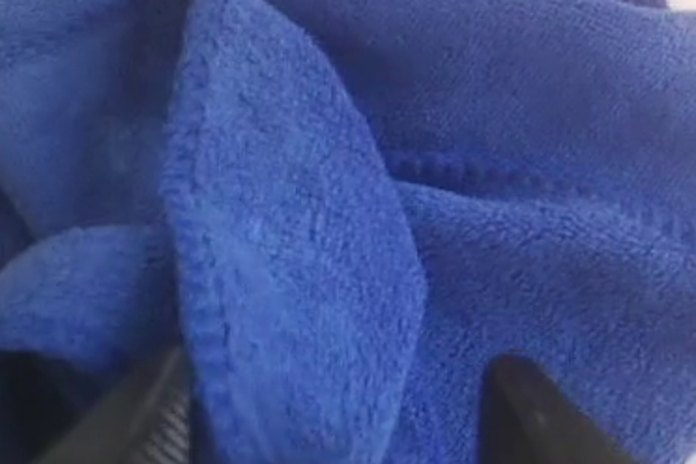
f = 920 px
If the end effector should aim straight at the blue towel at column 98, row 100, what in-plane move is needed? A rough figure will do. Left: 47mm, then up: 21mm.
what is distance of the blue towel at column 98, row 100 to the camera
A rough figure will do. 188mm.
